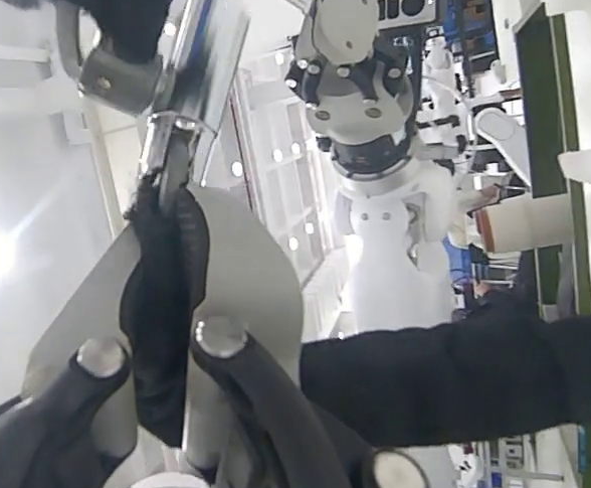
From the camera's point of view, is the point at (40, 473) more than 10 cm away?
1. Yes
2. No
2
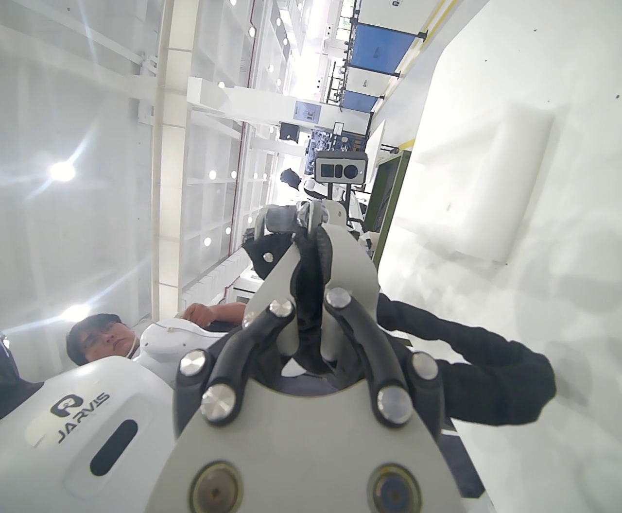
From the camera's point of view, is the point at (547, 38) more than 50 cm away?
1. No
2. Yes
1
